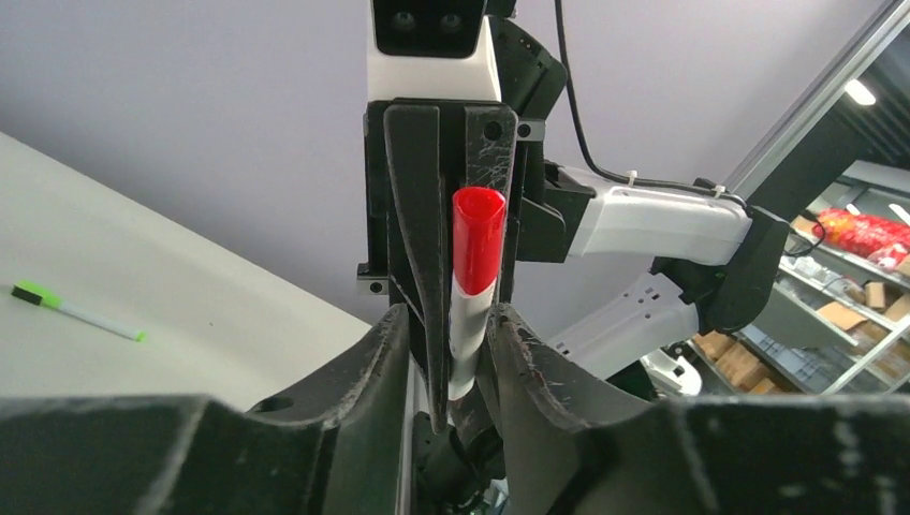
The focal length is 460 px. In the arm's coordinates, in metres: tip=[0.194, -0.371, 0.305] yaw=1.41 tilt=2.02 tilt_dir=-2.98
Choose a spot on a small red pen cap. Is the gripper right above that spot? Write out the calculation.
Small red pen cap: at (479, 203)
Going straight down, the gripper lands at: (448, 318)
Offset right in the picture ~ -0.018 m, after correcting for the viewing angle (in raw pixels, the point is right of the landing spot)
Offset up in the picture ~ -0.034 m, after correcting for the viewing angle (in raw pixels, the point is above the landing spot)
Picture right, in the arm's axes = (cos(yaw), sin(yaw)) = (cos(1.41), sin(1.41)) = (0.160, 0.987)
Picture up, in the arm's axes = (-sin(yaw), cos(yaw)) = (-0.987, 0.160)
Move = offset right * picture right + offset up * picture up = -0.018 * (0.160, 0.987) + (-0.034) * (-0.987, 0.160) = (0.031, -0.023) m
Goal = tip + move = (0.194, -0.371) + (0.031, -0.023) = (0.225, -0.394) m
Distance to move = sqrt(0.031**2 + (-0.023)**2) = 0.039 m
Lined up (within 0.02 m)? 0.039 >= 0.02, so no
